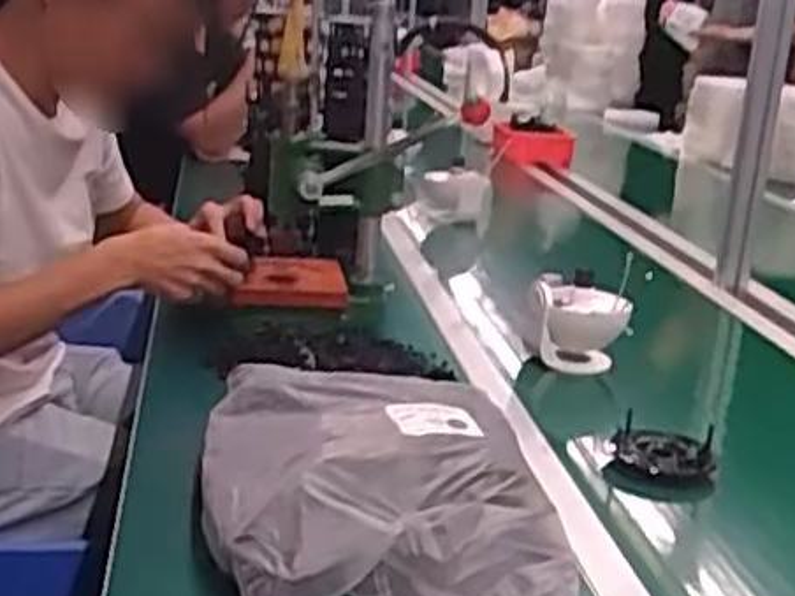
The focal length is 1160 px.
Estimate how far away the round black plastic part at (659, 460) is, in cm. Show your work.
Edges: (608, 443), (717, 465)
True size: about 10.2 cm
Size in the image = sqrt((717 - 608)^2 + (465 - 443)^2) = 111 px
Distance from the camera = focal length * true size / size in the image = 1160 * 10.2 / 111 = 106.6 cm
